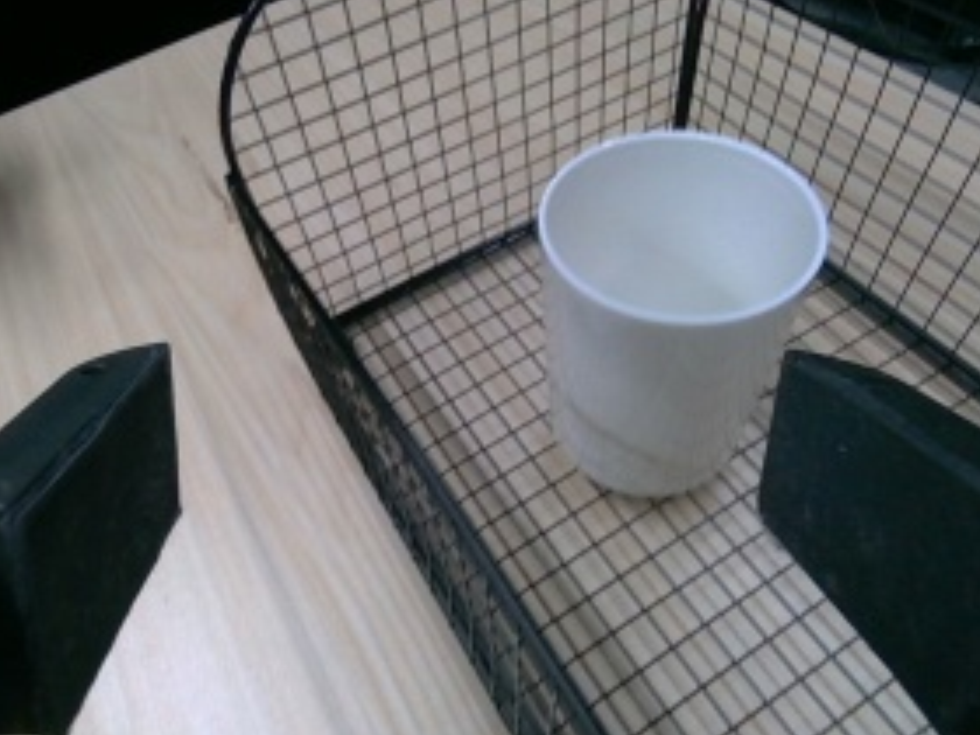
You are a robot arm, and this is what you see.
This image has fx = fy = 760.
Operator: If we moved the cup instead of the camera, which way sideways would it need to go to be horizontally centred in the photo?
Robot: left
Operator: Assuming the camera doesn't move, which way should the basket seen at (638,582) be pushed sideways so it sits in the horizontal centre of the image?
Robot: left
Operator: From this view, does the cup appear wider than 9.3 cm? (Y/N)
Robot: N
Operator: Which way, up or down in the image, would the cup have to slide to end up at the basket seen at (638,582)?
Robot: down
